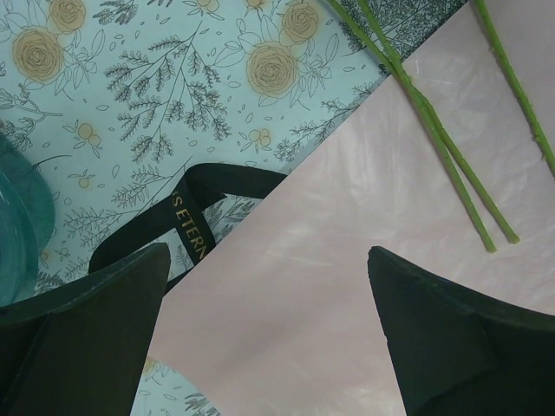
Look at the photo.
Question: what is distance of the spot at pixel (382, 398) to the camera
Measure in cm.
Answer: 32.2 centimetres

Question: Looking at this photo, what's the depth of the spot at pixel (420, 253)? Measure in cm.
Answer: 28.8 centimetres

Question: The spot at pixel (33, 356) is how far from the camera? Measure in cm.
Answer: 6.5 centimetres

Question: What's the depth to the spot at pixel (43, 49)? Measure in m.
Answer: 0.260 metres

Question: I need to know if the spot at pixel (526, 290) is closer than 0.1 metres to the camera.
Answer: nope

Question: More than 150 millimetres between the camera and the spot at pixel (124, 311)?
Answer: nope

